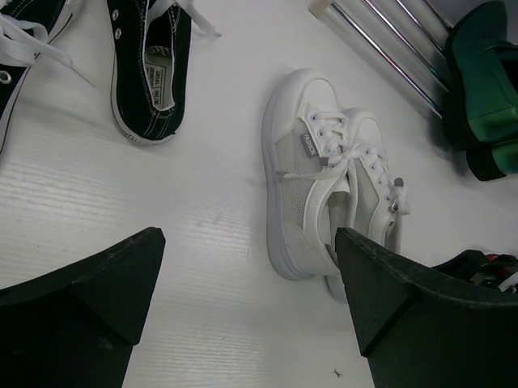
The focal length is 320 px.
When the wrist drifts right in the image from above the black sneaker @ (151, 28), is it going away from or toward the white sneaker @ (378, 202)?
toward

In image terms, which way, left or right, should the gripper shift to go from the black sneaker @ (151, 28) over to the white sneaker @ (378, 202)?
right

